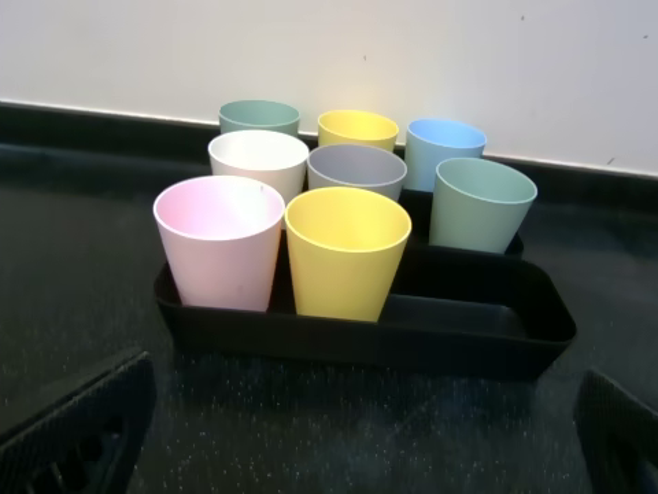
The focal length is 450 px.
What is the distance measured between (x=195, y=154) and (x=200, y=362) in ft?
0.947

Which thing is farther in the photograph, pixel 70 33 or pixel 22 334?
pixel 70 33

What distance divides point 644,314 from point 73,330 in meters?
0.430

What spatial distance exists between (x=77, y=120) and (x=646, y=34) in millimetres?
580

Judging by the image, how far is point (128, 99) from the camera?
481 mm

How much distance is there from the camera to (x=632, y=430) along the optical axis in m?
0.069

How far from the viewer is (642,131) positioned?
45.7cm

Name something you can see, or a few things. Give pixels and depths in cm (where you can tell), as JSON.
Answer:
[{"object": "tray", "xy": [464, 330]}, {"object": "yellow cup", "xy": [346, 253], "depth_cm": 23.7}, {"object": "pink cup", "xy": [221, 240], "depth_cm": 23.6}]

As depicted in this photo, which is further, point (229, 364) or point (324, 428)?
point (229, 364)

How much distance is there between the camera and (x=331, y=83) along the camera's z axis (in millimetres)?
451

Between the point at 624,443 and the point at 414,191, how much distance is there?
326mm

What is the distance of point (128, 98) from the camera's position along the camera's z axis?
1.576 ft

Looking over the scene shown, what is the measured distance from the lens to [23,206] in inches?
16.31

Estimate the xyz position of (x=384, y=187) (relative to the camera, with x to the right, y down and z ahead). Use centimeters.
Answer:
(3.9, -4.2, 31.3)

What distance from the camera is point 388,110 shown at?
0.461 m

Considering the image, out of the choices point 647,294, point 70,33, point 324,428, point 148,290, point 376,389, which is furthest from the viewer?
point 70,33

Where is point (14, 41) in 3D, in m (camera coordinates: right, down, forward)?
(-0.320, -0.209, 0.459)

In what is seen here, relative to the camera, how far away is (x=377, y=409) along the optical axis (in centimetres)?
25.9
